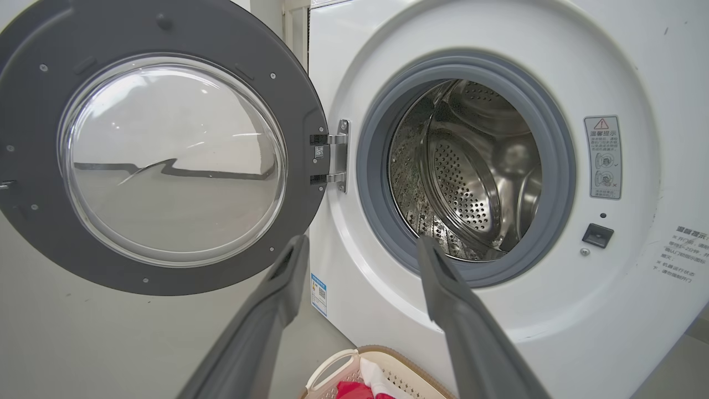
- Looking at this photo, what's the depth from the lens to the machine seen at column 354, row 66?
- 44.4 cm
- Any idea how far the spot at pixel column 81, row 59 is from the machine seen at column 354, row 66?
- 35.3 cm
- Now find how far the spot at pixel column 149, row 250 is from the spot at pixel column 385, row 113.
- 40.6 cm
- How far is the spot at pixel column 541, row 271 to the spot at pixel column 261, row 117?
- 42.8 cm
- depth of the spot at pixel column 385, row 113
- 44.3 cm
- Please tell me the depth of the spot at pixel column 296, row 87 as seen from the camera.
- 42.7 cm
